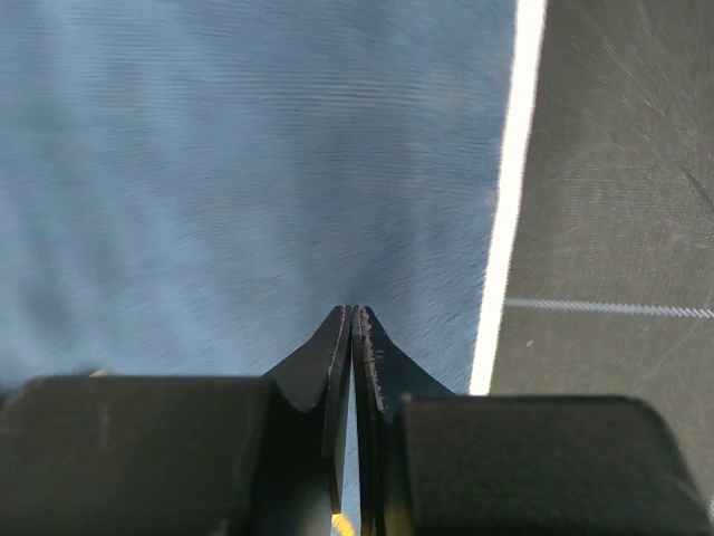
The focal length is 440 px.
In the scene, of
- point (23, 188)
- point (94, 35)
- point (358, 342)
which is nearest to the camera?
point (358, 342)

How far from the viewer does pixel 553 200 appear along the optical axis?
0.444ft

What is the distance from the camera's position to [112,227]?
6.49 inches

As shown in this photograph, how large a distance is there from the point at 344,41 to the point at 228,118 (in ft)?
0.149

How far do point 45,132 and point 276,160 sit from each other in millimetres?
88

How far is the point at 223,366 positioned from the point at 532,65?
0.152 meters

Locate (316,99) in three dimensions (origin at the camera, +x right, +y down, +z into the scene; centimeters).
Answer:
(-1.3, -5.3, 13.8)

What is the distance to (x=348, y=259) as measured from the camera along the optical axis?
0.152m

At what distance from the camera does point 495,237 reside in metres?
0.142

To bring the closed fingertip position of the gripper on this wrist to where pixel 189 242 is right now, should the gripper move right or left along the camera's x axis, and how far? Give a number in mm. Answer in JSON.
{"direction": "left", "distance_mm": 60}

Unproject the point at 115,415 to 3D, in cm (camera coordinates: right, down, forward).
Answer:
(-1.8, 1.1, 3.2)

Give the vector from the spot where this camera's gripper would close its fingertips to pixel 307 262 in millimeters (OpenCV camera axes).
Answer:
(-15, -20, 6)

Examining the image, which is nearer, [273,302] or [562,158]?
[562,158]

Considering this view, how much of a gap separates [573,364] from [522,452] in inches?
5.45

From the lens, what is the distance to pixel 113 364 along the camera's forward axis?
186 millimetres

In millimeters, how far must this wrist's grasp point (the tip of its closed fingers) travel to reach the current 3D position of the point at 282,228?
40

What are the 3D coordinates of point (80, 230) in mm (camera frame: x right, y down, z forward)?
(-108, -14, 168)

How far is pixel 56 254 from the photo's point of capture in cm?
17.3

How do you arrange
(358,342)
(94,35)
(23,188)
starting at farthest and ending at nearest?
1. (23,188)
2. (94,35)
3. (358,342)

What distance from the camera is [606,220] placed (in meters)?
0.135

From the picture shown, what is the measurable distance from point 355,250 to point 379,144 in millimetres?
36

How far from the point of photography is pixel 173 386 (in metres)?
0.034

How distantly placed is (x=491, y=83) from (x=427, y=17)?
0.086ft

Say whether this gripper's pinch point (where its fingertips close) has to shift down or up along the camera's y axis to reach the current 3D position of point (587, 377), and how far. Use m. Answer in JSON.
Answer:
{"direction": "down", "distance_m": 0.021}

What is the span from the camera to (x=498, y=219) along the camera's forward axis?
0.140 meters

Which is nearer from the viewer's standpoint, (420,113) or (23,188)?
(420,113)

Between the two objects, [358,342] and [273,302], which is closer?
[358,342]
